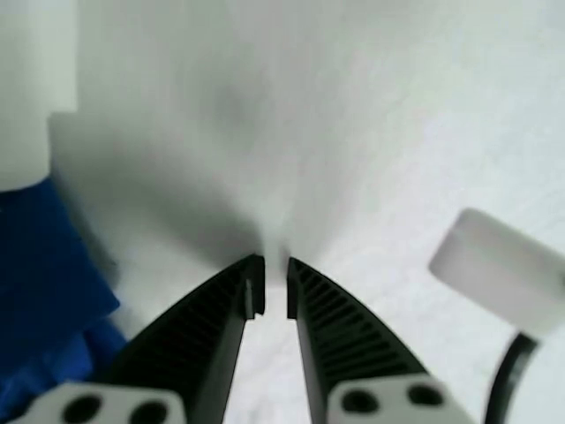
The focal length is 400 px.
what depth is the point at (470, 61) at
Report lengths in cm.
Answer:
11.9 centimeters.
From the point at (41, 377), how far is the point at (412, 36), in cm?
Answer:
14.8 centimeters.
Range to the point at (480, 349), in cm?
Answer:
15.9 centimeters.
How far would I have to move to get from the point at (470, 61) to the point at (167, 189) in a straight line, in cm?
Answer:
9.9 centimeters.
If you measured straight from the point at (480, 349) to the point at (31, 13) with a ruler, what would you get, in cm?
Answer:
18.8 centimeters.
